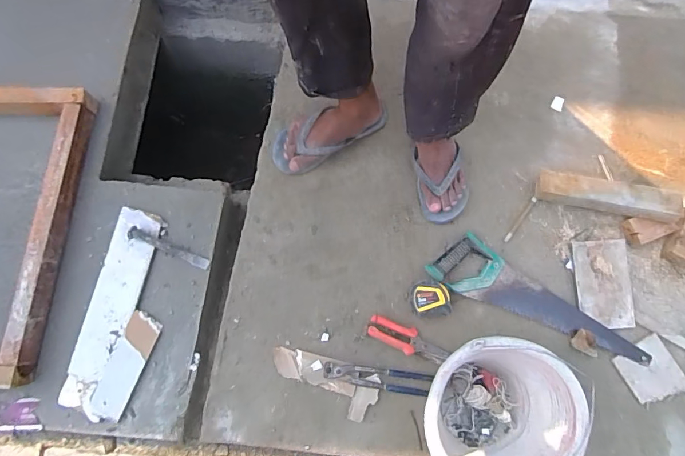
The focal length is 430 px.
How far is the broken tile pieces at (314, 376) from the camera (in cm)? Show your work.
Edges: (274, 348), (368, 408)
Actual size ≈ 21.1 cm
Apparent size = sqrt((368 - 274)^2 + (408 - 348)^2) = 112 px
Distance from the camera = focal length * actual size / apparent size = 430 * 21.1 / 112 = 81.0 cm
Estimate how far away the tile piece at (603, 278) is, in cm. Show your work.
Edges: (599, 240), (609, 328)
Actual size ≈ 17.7 cm
Apparent size = sqrt((609 - 599)^2 + (328 - 240)^2) = 89 px
Distance from the camera = focal length * actual size / apparent size = 430 * 17.7 / 89 = 85.5 cm
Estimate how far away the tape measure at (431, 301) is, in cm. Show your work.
Edges: (411, 299), (450, 299)
Actual size ≈ 7.7 cm
Apparent size = 450 - 411 = 39 px
Distance from the camera = focal length * actual size / apparent size = 430 * 7.7 / 39 = 84.9 cm
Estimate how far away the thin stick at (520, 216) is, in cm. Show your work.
Edges: (535, 197), (504, 242)
Actual size ≈ 11.4 cm
Apparent size = sqrt((535 - 504)^2 + (242 - 197)^2) = 55 px
Distance from the camera = focal length * actual size / apparent size = 430 * 11.4 / 55 = 89.1 cm
